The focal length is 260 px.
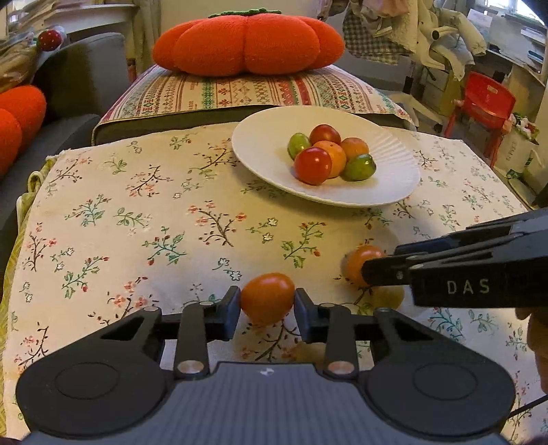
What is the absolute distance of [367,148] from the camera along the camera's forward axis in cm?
27.0

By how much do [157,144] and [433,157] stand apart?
16.66 inches

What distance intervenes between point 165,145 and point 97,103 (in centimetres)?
27.4

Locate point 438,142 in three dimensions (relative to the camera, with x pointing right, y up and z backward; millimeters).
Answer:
(343, 183, -401)

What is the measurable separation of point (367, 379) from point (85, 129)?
20.56 inches

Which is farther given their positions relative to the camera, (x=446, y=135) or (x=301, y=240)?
(x=446, y=135)

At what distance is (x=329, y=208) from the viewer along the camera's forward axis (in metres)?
0.24

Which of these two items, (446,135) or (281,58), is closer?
(281,58)

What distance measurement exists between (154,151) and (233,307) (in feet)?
0.84

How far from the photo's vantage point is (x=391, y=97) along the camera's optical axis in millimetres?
1231

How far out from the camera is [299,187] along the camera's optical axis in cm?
22.3

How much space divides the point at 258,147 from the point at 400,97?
140.9 centimetres

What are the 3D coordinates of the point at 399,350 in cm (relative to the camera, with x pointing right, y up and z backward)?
(3.9, -3.4, -6.2)

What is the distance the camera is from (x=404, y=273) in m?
0.13

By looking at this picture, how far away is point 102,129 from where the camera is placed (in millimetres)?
304

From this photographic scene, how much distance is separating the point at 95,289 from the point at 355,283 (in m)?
0.21

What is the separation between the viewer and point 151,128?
0.32m

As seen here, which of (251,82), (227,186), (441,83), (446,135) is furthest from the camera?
(441,83)

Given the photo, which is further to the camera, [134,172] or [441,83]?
[441,83]

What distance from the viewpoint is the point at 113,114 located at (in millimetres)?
307

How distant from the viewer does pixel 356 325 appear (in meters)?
0.09

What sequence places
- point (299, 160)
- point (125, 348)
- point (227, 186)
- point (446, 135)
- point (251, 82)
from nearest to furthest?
point (125, 348) < point (299, 160) < point (227, 186) < point (251, 82) < point (446, 135)

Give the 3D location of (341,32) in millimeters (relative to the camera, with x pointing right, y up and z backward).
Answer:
(542, 1455, -1349)
